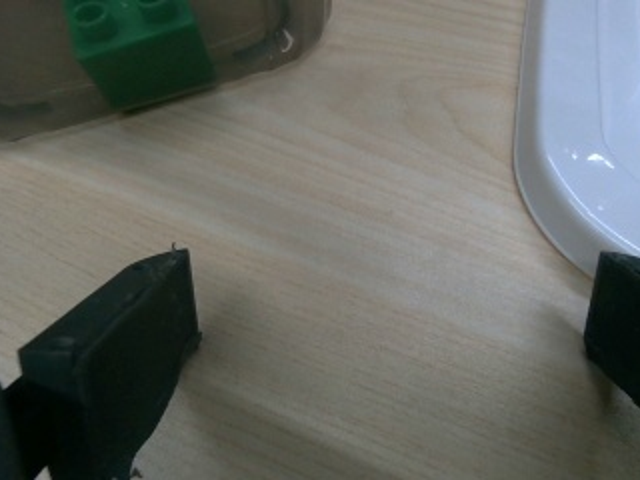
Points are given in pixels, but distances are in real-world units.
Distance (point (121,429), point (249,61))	11.4 cm
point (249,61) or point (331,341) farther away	Point (249,61)
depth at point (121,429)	6.3 cm
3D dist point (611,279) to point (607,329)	1.0 cm
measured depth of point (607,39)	12.2 cm
